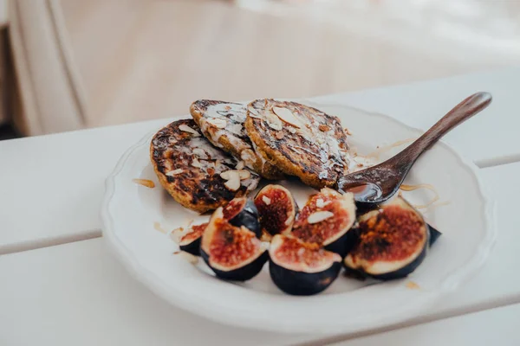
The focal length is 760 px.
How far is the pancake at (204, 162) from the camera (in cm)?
52.0
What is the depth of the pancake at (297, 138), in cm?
53.6
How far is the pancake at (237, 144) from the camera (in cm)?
53.2
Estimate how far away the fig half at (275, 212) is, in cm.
47.5
